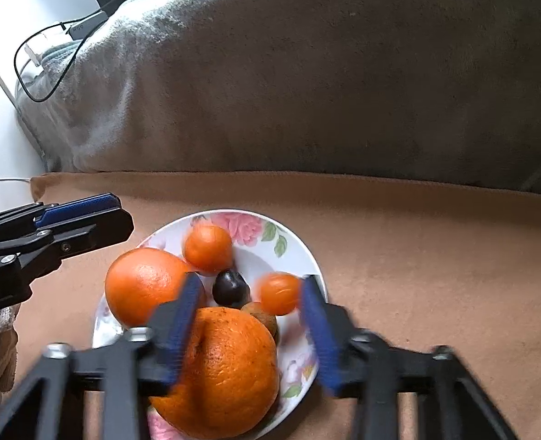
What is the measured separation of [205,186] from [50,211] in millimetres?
159

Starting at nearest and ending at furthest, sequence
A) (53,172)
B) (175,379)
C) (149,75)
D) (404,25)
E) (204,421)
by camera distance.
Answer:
(175,379) < (204,421) < (404,25) < (149,75) < (53,172)

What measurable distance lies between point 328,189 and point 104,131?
245 mm

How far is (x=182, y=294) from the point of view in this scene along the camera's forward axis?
101mm

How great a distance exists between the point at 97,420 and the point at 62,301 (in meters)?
0.155

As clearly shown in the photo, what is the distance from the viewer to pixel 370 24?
0.411ft

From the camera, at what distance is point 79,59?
0.698 feet

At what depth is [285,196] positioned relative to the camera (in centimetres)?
23.8

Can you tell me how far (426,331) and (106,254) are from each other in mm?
310

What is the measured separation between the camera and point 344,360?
0.230 feet

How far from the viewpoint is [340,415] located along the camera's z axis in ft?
0.437

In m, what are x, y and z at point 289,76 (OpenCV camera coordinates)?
(0.014, -0.095, 0.171)

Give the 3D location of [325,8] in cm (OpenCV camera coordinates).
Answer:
(3.4, -12.0, 12.6)

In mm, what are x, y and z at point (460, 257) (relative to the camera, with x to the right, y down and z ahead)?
(133, 27, 165)

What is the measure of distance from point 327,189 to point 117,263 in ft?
0.558

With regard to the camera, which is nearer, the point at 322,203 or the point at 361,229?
the point at 361,229

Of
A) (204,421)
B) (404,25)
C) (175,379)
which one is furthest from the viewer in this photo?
(404,25)

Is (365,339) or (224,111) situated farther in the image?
(224,111)

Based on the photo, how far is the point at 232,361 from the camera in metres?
0.110

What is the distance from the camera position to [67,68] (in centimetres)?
21.8

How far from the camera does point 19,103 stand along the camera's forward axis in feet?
1.072

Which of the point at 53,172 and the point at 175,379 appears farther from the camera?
the point at 53,172

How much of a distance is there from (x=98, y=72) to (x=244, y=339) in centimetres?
27.2
